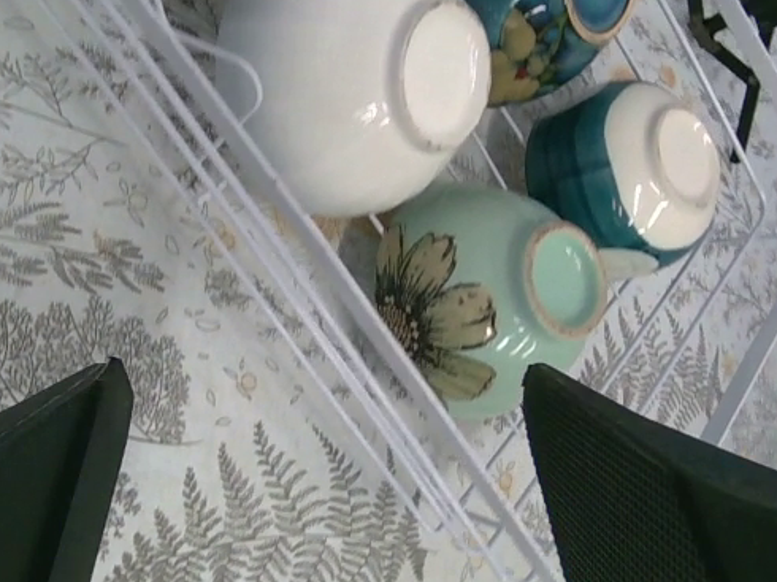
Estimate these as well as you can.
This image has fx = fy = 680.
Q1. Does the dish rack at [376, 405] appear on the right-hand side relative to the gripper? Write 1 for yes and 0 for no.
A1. 1

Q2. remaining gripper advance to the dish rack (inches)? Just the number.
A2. 3.5

